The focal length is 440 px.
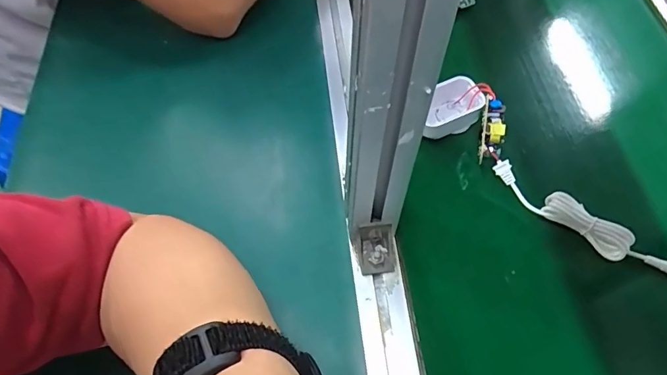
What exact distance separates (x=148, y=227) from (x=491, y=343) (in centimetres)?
29.4

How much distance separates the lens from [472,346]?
0.373 m

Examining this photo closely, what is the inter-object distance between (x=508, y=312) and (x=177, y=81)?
0.435m

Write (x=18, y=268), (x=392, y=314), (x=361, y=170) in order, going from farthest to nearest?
(x=392, y=314) > (x=361, y=170) > (x=18, y=268)

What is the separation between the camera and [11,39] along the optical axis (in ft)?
1.883

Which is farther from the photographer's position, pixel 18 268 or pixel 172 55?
pixel 172 55

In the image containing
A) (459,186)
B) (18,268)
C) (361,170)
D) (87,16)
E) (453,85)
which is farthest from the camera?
(87,16)

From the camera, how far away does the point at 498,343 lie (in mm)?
369

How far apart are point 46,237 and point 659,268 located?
0.460 meters

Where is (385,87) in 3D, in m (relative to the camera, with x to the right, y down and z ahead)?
(0.028, -0.051, 0.229)

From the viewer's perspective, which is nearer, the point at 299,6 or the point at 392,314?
the point at 392,314

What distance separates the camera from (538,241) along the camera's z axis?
1.235 feet

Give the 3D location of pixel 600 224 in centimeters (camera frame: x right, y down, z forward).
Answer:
(23.8, 3.3, 37.0)

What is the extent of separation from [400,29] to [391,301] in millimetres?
221

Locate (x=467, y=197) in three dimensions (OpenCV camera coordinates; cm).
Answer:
(12.4, 0.9, 39.1)

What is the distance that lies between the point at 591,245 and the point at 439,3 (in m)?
0.294

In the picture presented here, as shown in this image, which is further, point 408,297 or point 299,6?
point 299,6

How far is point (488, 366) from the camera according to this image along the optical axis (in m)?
0.369

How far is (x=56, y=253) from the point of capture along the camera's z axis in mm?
239

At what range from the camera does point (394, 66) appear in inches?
8.63

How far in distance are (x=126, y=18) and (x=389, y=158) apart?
15.12 inches

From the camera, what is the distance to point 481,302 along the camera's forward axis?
371 millimetres

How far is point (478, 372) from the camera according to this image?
1.213ft
